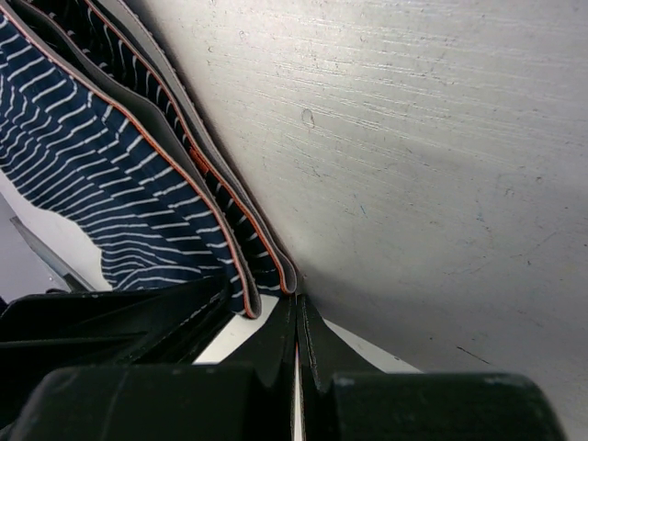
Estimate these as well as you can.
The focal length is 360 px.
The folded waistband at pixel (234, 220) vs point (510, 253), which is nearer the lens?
point (510, 253)

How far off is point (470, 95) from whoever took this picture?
roughly 67 mm

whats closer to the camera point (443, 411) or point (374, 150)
point (443, 411)

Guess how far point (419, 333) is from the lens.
roughly 116 mm

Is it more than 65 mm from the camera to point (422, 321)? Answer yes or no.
yes

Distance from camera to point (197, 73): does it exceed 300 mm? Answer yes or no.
no

